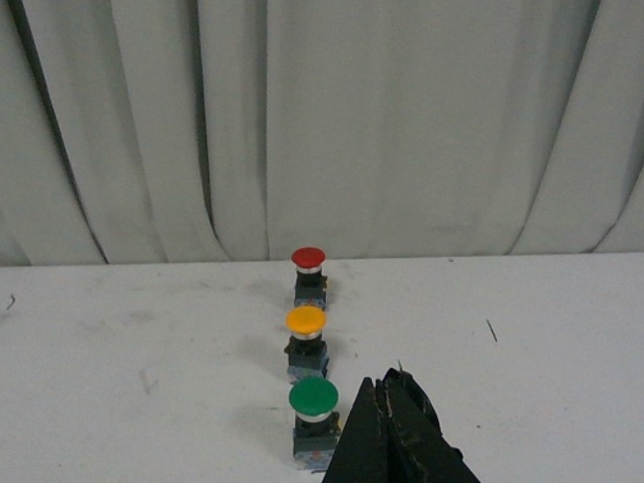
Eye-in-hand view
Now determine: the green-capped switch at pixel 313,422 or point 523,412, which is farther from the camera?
Point 523,412

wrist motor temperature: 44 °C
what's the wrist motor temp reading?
The wrist motor is reading 44 °C.

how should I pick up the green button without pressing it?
Grip the dark body under the cap from the sides and avoid pushing down on the top.

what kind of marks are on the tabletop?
small dark marks and faint smudges

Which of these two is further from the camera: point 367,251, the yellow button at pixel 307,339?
Point 367,251

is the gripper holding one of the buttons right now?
no, it isn't

